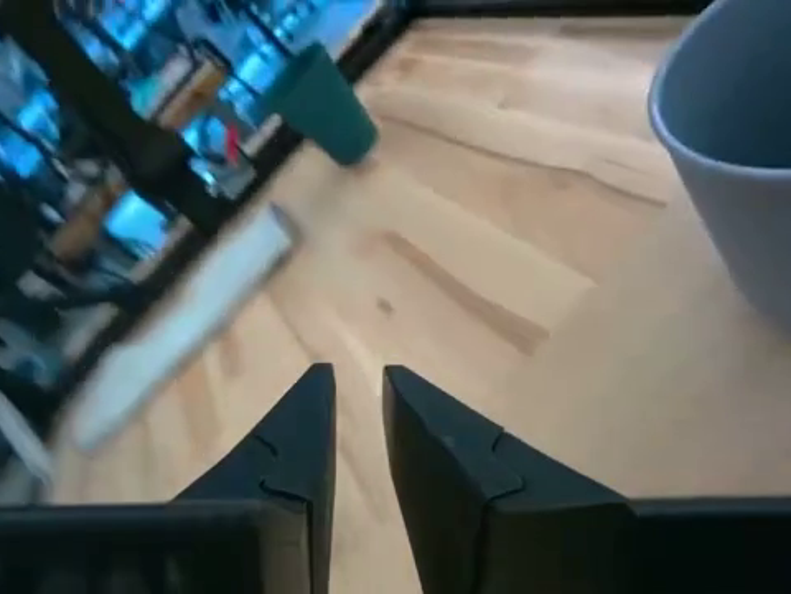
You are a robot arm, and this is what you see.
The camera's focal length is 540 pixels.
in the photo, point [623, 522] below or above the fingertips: below
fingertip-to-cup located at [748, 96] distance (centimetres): 15
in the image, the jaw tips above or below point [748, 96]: below
